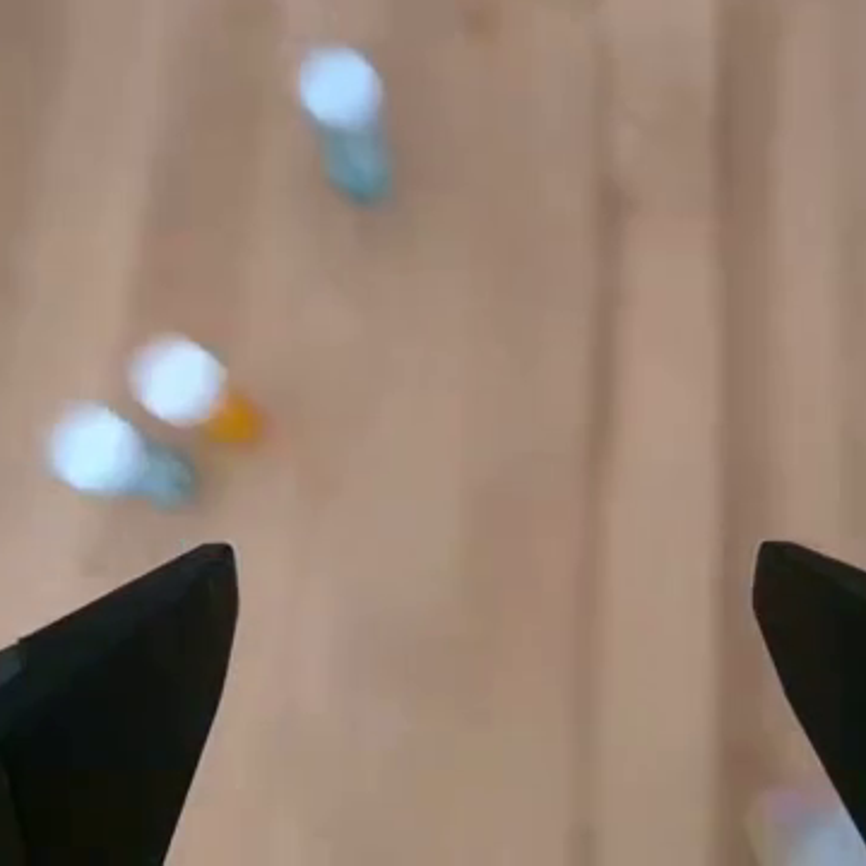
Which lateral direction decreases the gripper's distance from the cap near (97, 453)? left
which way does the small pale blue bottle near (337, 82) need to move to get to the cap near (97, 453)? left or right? left
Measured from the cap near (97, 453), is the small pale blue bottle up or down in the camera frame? up
